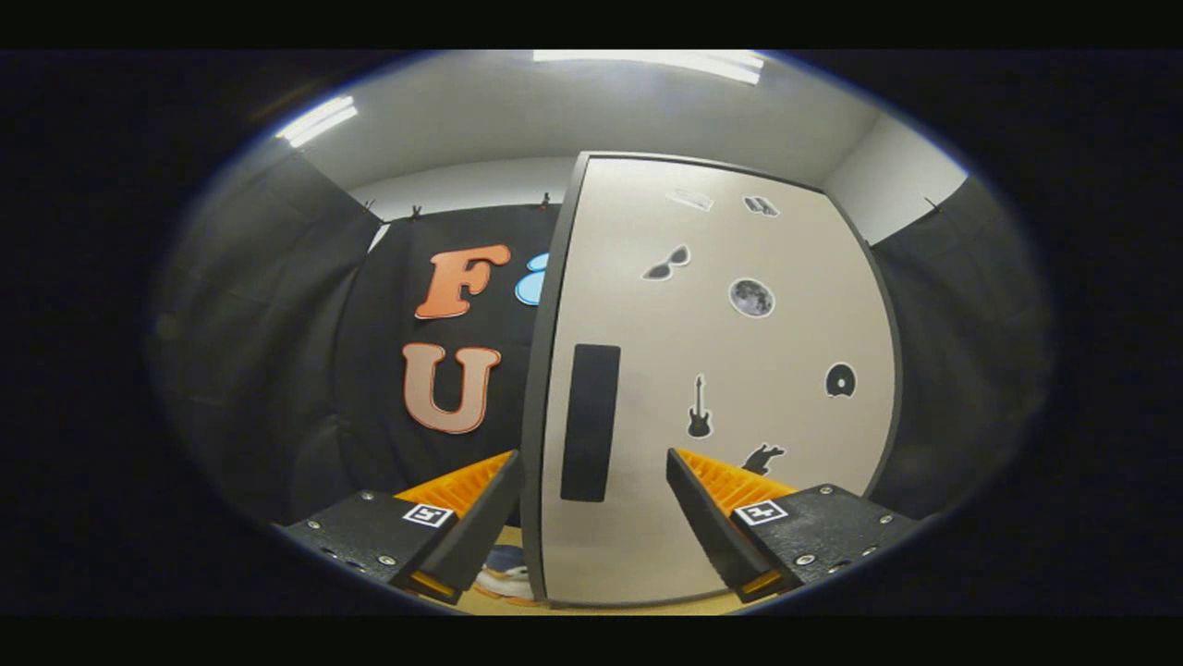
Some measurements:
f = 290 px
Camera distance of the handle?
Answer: approximately 0.230 meters
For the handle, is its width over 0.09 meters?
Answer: nope
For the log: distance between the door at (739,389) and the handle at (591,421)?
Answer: approximately 0.132 meters
